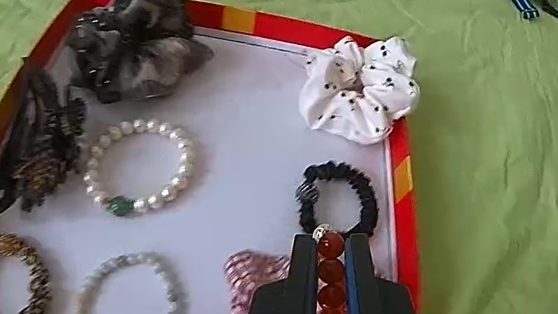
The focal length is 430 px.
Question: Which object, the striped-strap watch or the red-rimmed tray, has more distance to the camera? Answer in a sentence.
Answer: Between the red-rimmed tray and the striped-strap watch, the one that lies farther from the camera is the striped-strap watch.

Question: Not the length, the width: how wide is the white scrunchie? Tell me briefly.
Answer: Edge to edge, the white scrunchie spans 78mm.

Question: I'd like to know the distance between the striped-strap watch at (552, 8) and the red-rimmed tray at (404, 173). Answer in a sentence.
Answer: The red-rimmed tray lies at a distance from the striped-strap watch of about 404mm.

